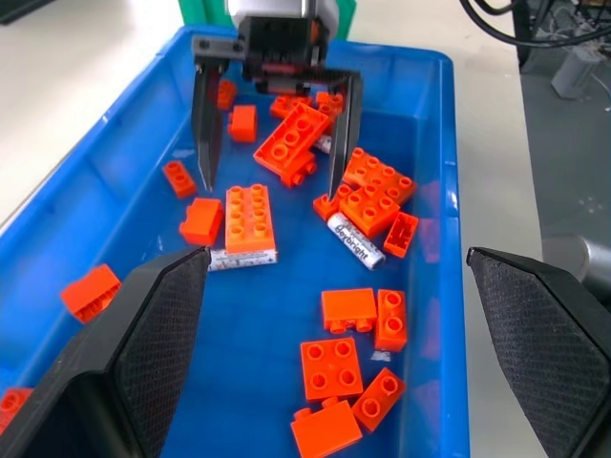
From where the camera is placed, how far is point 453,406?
143 mm

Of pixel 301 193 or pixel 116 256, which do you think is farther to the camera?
pixel 301 193

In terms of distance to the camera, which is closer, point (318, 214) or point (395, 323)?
point (395, 323)

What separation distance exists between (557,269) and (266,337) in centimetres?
16.1

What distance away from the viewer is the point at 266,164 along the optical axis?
0.908 ft

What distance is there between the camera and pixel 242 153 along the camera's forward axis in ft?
0.973

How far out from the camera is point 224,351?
206 mm

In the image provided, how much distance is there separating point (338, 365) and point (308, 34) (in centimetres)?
17.6

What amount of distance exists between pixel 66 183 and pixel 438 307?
8.21 inches

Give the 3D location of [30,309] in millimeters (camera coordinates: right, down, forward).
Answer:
(-144, 39, 193)

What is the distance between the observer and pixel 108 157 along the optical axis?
236 mm

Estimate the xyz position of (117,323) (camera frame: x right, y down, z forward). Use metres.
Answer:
(-0.031, 0.015, 0.062)

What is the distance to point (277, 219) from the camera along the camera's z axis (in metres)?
0.260

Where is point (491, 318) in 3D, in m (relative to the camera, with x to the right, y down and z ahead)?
(0.045, 0.020, 0.090)

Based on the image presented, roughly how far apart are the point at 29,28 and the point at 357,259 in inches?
18.77

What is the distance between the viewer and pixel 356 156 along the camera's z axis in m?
0.280

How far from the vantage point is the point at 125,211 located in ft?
0.840

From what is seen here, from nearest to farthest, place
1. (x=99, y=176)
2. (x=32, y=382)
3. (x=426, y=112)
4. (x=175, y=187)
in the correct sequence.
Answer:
(x=32, y=382)
(x=99, y=176)
(x=175, y=187)
(x=426, y=112)

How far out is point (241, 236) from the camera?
0.226 m

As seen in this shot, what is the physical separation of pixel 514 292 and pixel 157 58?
291mm

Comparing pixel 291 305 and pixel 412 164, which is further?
pixel 412 164

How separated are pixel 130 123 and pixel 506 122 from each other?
1.029ft

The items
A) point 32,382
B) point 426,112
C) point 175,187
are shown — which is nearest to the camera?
point 32,382
